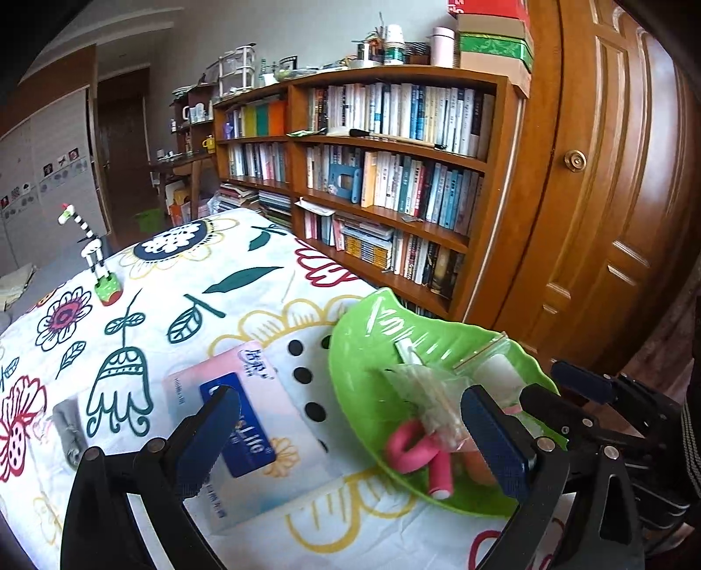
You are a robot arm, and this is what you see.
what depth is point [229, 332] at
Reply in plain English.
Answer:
26.9 cm, roughly.
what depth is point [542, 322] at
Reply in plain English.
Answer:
85.0 cm, roughly.
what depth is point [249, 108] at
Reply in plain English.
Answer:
112.9 cm, roughly.
